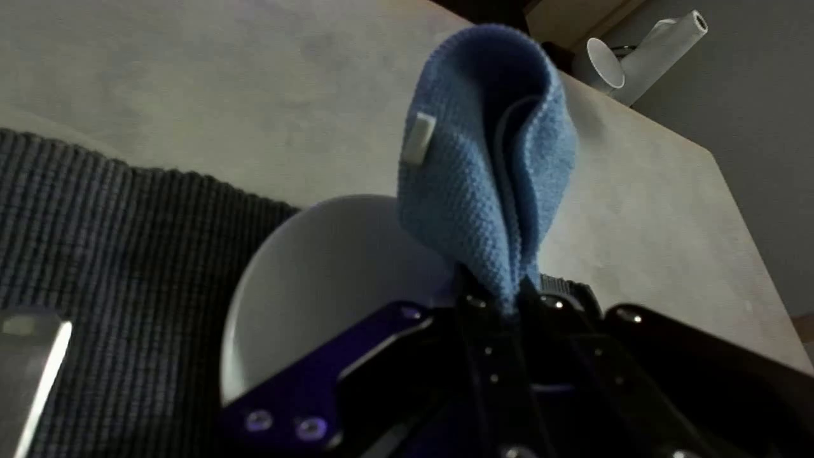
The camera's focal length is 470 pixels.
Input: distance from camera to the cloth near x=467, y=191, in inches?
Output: about 5.2 in
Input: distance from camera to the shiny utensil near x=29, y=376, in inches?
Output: about 4.5 in
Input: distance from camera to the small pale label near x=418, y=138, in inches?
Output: about 5.3 in
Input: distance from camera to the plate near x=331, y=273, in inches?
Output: about 6.7 in
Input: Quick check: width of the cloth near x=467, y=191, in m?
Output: about 0.053 m
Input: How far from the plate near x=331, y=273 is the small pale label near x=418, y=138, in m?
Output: about 0.063 m
